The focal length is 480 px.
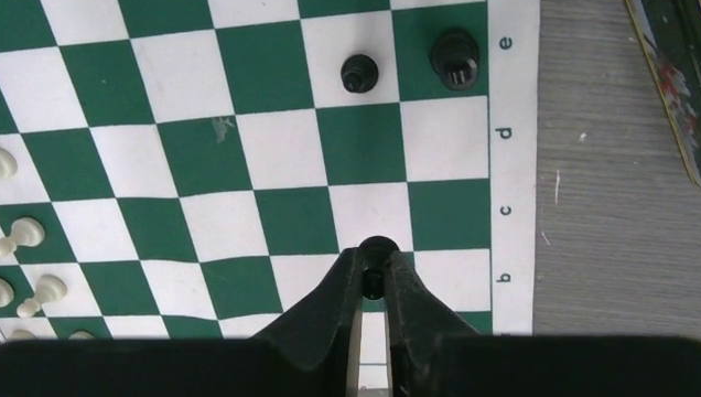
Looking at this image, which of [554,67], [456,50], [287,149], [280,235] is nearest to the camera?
[456,50]

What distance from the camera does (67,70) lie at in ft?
0.725

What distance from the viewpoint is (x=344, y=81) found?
0.648 feet

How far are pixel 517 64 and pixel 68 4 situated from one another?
18.9 cm

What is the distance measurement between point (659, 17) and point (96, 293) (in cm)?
30.0

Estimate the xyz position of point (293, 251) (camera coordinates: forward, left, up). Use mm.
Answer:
(245, 28, -27)

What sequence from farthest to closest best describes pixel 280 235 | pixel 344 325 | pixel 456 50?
pixel 280 235
pixel 456 50
pixel 344 325

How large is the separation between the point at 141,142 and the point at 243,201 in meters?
0.054

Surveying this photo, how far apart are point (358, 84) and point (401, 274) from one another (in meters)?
0.103

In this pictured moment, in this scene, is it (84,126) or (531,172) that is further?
(84,126)

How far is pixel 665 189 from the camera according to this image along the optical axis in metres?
0.201

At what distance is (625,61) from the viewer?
18.2 centimetres

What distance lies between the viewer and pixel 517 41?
0.604 feet

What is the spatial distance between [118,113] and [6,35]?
5.6cm

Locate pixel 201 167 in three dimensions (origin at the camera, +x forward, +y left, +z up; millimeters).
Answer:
(232, 70, 15)

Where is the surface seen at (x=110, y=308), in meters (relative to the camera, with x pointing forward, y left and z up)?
(0.281, 0.137, -0.063)

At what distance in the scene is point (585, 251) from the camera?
0.220 metres

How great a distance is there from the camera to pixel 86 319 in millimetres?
289

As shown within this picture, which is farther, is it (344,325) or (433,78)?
(433,78)

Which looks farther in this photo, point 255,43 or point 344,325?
point 255,43

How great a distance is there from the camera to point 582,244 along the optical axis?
0.715 feet

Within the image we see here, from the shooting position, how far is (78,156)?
240mm

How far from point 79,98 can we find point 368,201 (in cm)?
14.1
